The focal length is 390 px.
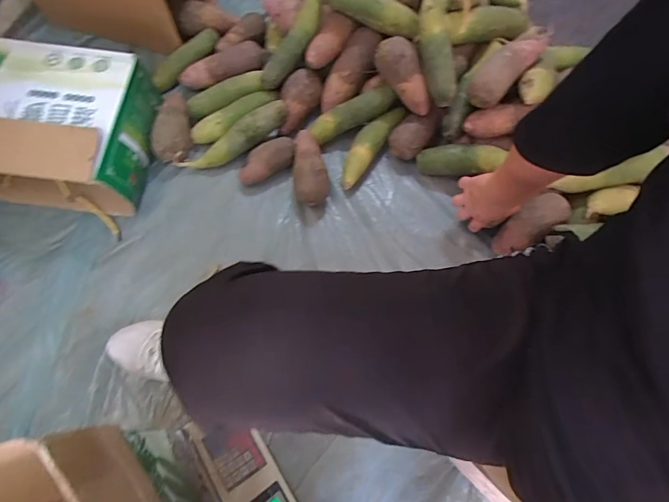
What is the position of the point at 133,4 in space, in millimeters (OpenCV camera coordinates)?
(-414, -508, 813)

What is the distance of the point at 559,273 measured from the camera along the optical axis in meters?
0.29

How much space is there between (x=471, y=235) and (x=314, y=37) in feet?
1.63

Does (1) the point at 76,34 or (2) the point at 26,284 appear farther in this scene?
(1) the point at 76,34

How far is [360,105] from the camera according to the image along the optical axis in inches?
30.62

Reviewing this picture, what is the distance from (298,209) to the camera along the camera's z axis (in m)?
0.73

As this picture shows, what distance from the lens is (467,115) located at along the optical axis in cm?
76.0

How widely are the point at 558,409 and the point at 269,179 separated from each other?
624 mm

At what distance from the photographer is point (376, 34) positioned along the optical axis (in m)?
0.77

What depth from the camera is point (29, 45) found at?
71.0 cm

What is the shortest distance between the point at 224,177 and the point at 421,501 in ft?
2.17

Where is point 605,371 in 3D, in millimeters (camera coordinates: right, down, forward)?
(176, 79, 257)

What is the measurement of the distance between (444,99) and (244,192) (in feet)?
1.35

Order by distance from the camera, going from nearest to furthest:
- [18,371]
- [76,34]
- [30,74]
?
[18,371] → [30,74] → [76,34]

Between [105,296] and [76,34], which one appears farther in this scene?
[76,34]

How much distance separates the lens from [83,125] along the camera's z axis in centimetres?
66.1

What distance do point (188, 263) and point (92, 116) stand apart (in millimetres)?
293

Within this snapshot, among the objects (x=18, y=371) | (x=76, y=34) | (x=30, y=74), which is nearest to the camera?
(x=18, y=371)

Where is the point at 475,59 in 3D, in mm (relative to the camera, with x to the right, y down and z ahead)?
(282, -384, 790)

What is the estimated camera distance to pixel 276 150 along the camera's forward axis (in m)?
0.75

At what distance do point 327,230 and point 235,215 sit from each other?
18.0 cm

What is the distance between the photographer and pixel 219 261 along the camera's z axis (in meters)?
0.71
